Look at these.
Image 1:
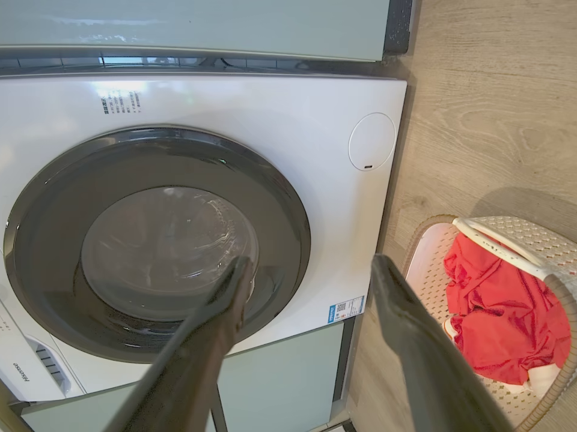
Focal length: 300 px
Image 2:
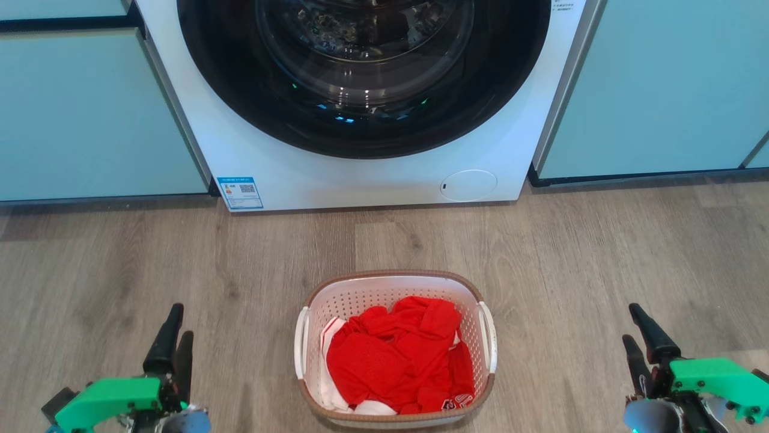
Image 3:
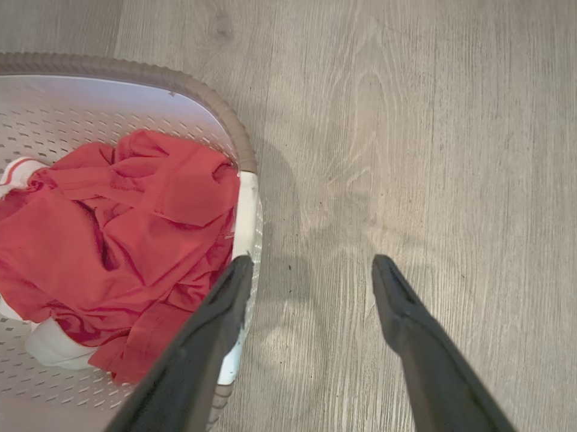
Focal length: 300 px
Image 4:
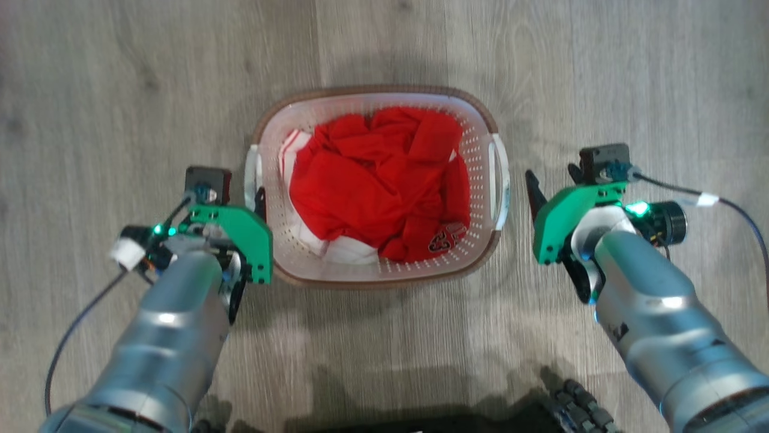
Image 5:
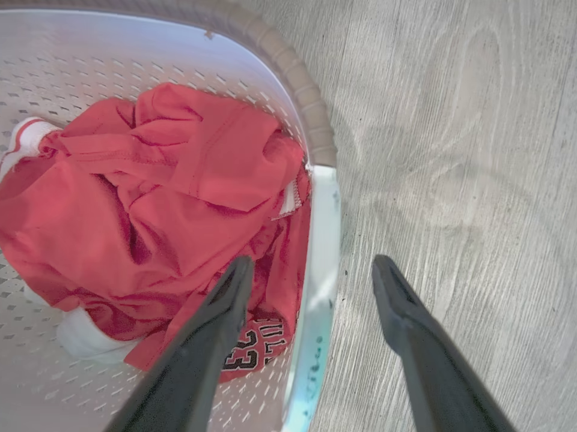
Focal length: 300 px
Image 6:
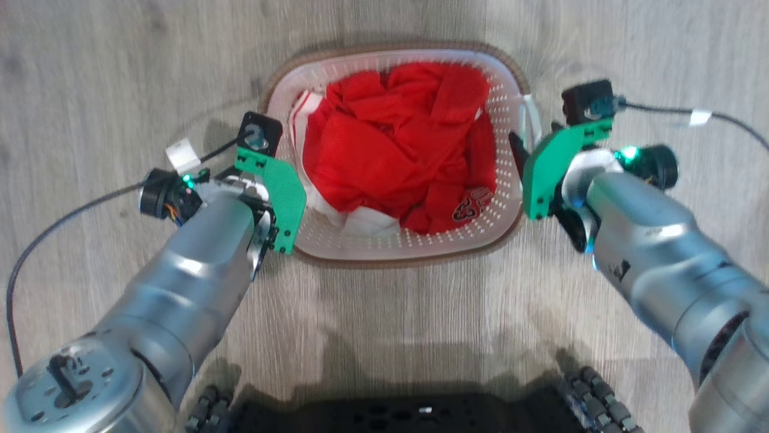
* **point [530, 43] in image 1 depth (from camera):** 36.9 cm
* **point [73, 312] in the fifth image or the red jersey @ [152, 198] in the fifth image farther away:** Point [73, 312] in the fifth image
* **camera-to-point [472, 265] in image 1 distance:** 39.4 cm
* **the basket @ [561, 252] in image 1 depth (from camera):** 30.2 cm
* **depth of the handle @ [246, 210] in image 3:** 17.3 cm
